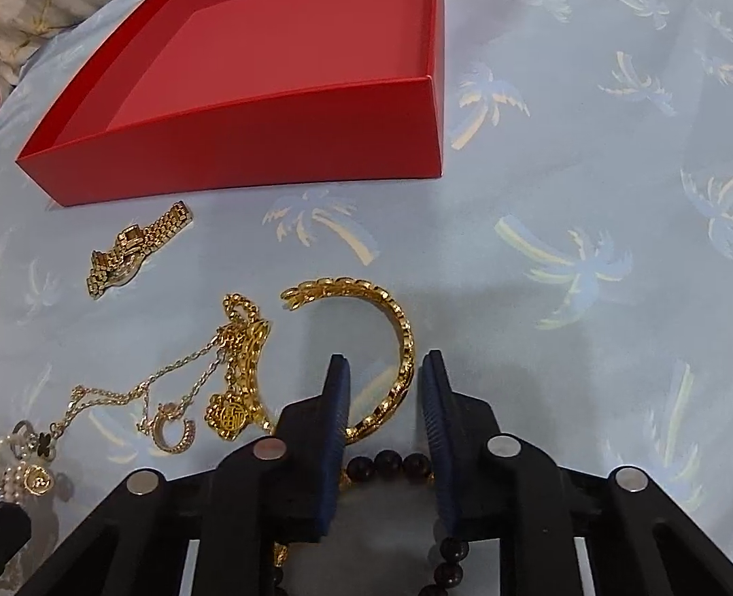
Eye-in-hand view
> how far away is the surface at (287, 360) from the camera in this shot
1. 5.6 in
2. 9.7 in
1
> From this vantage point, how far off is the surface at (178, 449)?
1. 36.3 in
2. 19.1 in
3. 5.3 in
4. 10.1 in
3
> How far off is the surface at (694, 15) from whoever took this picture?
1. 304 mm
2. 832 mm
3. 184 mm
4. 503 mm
3
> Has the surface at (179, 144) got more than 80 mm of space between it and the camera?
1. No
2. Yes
2
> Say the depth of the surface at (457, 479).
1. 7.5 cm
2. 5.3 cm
1
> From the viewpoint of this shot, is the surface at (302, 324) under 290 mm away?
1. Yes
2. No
1
